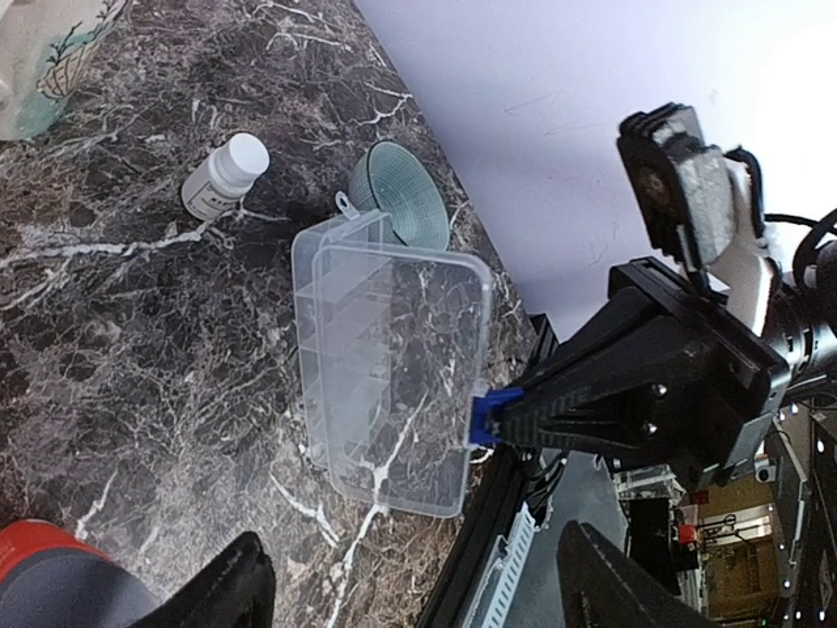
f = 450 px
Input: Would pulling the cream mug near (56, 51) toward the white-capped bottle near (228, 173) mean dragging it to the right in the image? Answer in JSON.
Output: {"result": "yes"}
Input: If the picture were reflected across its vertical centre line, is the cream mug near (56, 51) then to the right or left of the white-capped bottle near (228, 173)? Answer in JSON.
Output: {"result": "right"}
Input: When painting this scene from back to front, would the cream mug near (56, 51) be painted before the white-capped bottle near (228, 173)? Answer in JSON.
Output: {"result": "no"}
